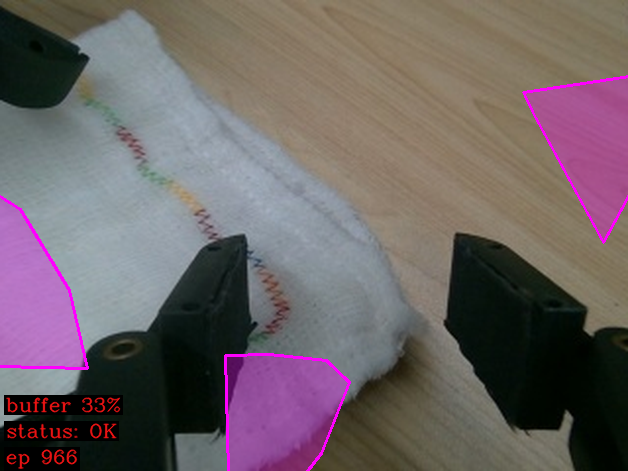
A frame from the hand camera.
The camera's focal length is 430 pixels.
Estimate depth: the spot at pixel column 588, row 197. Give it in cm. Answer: 14.5
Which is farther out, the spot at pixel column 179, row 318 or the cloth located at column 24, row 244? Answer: cloth located at column 24, row 244
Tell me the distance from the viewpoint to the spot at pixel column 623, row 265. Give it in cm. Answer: 13.4
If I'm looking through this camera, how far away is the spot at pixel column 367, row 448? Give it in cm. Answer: 10.8
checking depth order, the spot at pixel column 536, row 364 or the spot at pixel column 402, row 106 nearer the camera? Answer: spot at pixel column 536, row 364
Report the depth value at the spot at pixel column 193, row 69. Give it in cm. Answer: 16.3
